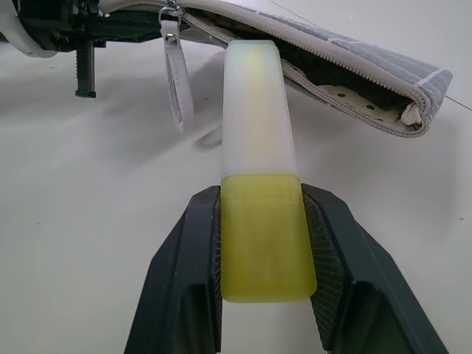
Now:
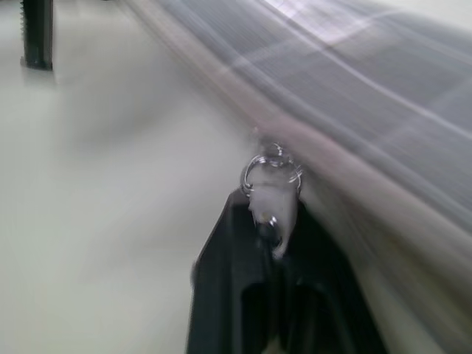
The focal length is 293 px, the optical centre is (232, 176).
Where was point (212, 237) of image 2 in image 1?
on the gripper
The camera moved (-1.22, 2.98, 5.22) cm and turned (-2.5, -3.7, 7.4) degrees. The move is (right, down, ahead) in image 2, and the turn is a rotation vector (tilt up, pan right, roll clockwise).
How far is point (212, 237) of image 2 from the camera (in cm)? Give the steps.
Same point in image 1: it moves with the camera, so can't triangulate
Depth: about 6.7 cm
